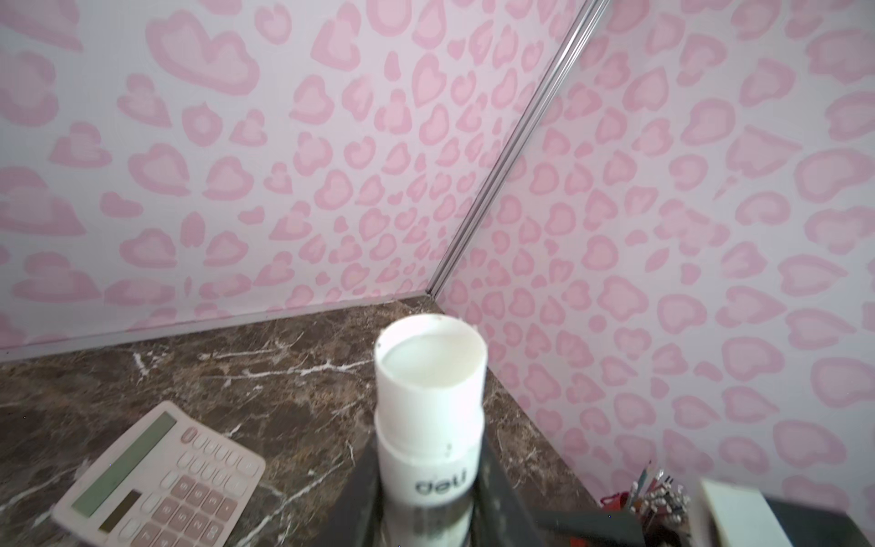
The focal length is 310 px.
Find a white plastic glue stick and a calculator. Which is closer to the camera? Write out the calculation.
White plastic glue stick: at (411, 456), depth ~ 6.2 cm
Calculator: at (165, 491), depth ~ 32.2 cm
Comparison: 6.2 < 32.2
Answer: white plastic glue stick
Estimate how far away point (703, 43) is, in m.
0.523
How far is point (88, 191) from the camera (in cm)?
34.3
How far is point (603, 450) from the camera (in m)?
0.659
